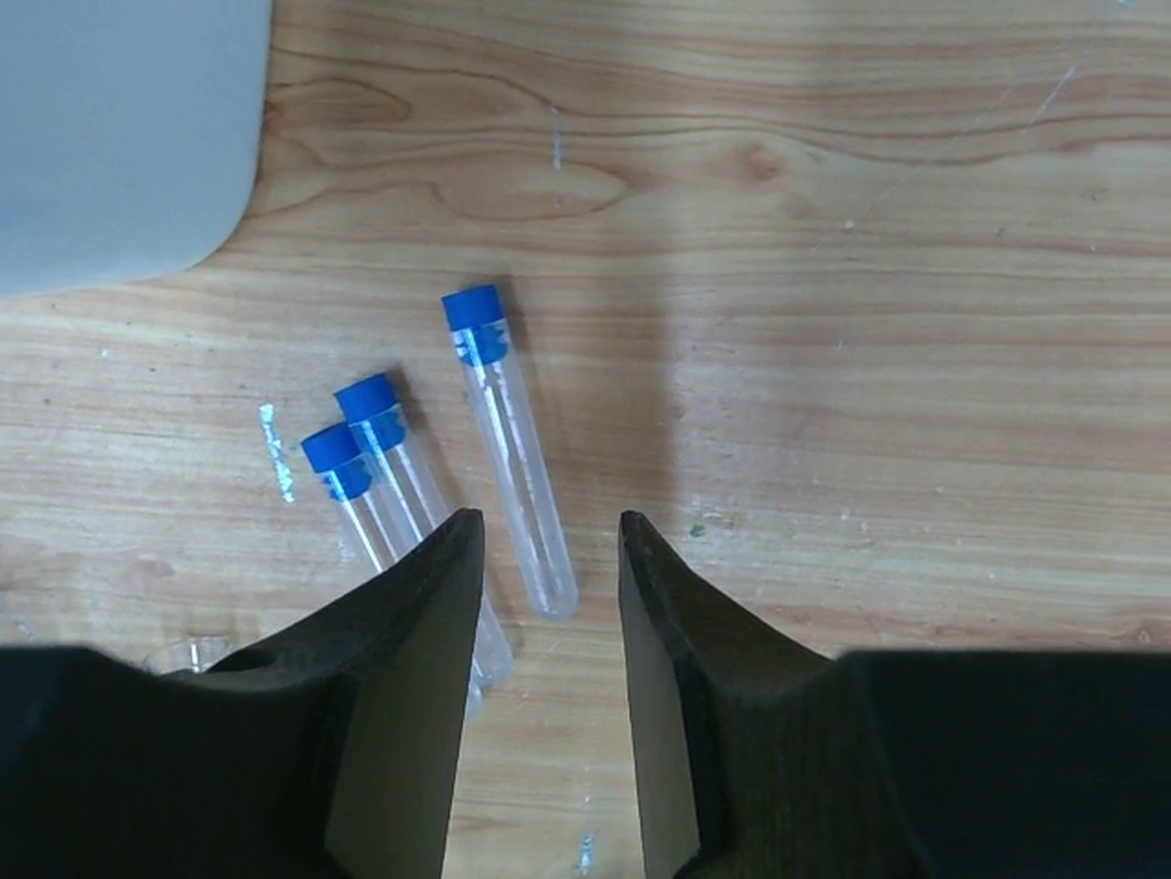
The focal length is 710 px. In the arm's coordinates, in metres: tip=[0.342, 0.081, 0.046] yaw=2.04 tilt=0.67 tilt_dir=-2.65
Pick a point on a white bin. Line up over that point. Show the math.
White bin: pixel (112, 130)
Going straight down, the gripper lands at: (556, 488)
Offset right in the image ≈ -0.065 m
Offset up in the image ≈ 0.072 m
Image right, in the arm's axes = (cos(yaw), sin(yaw)) = (cos(2.04), sin(2.04)) = (-0.452, 0.892)
Image up, in the arm's axes = (-sin(yaw), cos(yaw)) = (-0.892, -0.452)
Move = offset right * image right + offset up * image up = -0.065 * (-0.452, 0.892) + 0.072 * (-0.892, -0.452) = (-0.035, -0.091) m
Goal = tip + move = (0.342, 0.081) + (-0.035, -0.091) = (0.307, -0.010) m
Distance to move = sqrt((-0.035)^2 + (-0.091)^2) = 0.097 m
Already lined up (within 0.02 m)? 0.097 >= 0.02, so no
